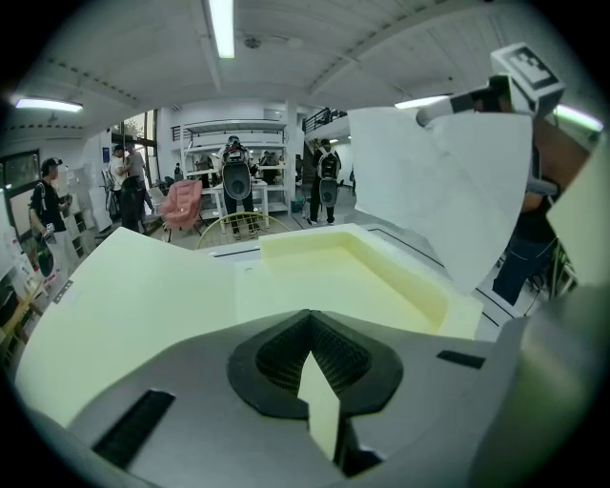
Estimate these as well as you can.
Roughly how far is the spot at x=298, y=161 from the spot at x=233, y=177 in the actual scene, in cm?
301.7
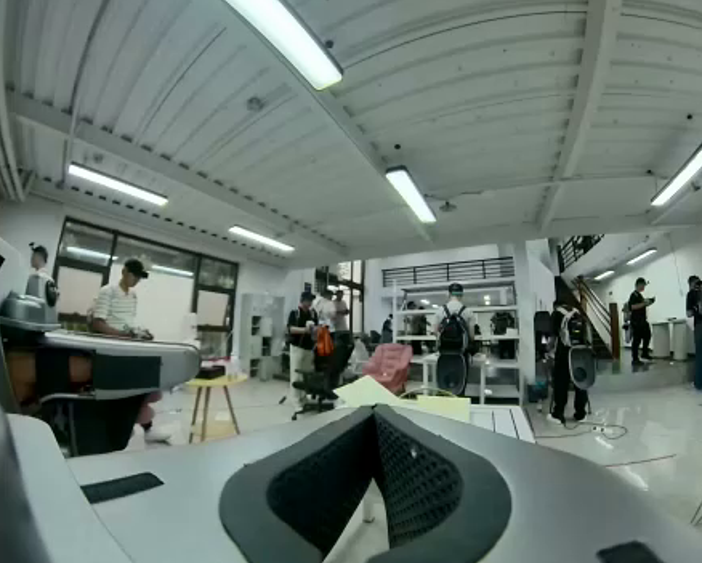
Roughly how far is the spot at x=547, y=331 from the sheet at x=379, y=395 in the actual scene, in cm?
442.1
